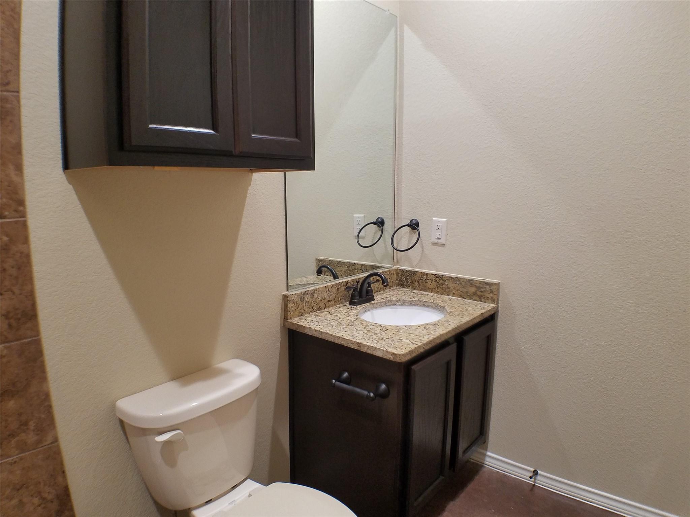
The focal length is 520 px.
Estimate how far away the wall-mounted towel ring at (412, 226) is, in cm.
248.6
